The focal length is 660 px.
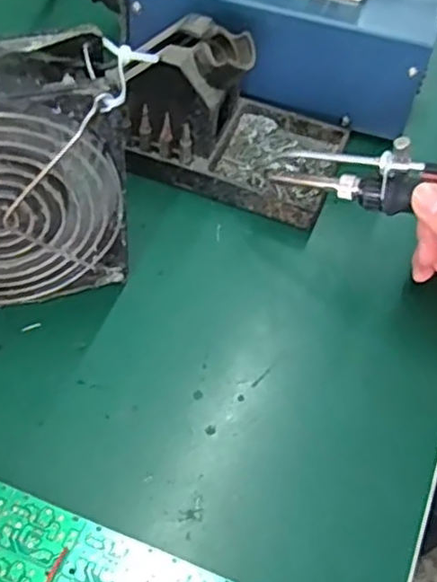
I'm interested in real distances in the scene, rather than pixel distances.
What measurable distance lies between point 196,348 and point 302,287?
2.82 inches

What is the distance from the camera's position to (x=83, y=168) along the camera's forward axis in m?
0.297

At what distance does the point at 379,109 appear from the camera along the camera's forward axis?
1.429 ft

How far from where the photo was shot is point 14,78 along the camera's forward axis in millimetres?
279

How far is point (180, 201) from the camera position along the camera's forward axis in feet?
1.331

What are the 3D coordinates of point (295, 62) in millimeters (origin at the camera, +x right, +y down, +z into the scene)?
(45, -133, 430)

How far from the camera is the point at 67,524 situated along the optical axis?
26.7 cm

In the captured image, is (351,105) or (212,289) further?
(351,105)

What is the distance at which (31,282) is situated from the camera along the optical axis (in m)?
0.341

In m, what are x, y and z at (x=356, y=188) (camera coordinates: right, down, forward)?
(0.071, -0.051, 0.365)

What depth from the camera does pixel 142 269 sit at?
372 millimetres

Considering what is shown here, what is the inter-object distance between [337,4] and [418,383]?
0.223m

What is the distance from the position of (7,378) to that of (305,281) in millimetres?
170

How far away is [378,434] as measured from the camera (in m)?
0.323

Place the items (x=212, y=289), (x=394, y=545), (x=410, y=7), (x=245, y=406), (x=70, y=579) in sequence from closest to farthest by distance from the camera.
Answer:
(x=70, y=579), (x=394, y=545), (x=245, y=406), (x=212, y=289), (x=410, y=7)

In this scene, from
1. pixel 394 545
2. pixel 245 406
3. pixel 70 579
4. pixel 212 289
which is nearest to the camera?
pixel 70 579

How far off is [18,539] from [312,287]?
206mm

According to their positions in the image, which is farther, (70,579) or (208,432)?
(208,432)

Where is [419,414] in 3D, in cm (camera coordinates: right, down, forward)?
(9.9, 6.2, 33.0)

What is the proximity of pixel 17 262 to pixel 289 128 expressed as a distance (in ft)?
0.665

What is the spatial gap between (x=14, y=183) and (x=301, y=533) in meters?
0.201

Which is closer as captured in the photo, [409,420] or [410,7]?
[409,420]

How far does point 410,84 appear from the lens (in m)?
0.418
